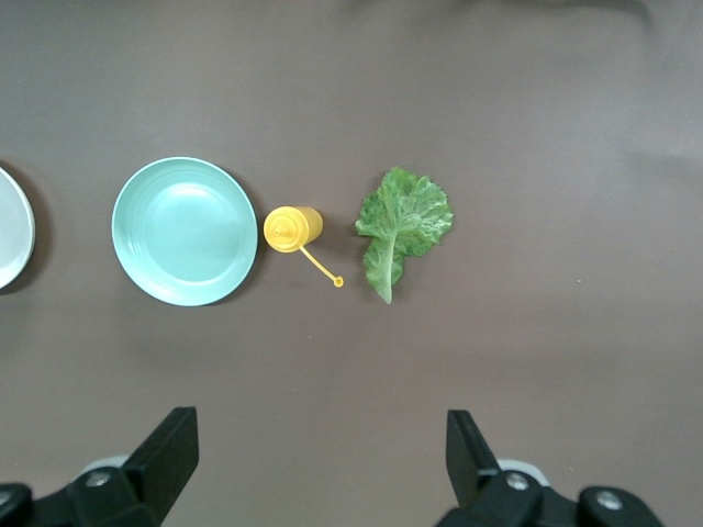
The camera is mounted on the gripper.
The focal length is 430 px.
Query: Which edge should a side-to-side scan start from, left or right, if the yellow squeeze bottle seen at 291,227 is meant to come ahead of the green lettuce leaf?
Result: Left.
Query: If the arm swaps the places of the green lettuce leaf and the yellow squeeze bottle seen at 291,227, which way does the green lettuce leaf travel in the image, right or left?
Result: Left.
